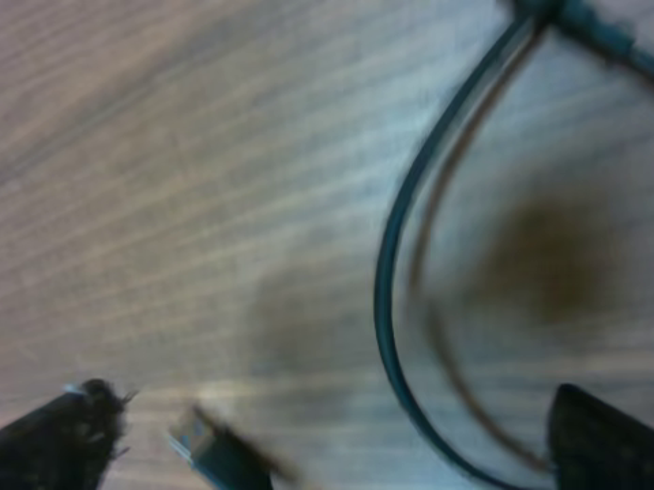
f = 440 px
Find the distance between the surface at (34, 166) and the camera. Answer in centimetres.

17.1

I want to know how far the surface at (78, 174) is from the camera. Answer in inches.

6.5

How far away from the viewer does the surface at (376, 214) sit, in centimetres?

13.1

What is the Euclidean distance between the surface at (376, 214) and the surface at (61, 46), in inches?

5.1

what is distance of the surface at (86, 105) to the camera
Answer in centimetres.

15.9

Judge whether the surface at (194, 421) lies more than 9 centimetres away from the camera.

Yes

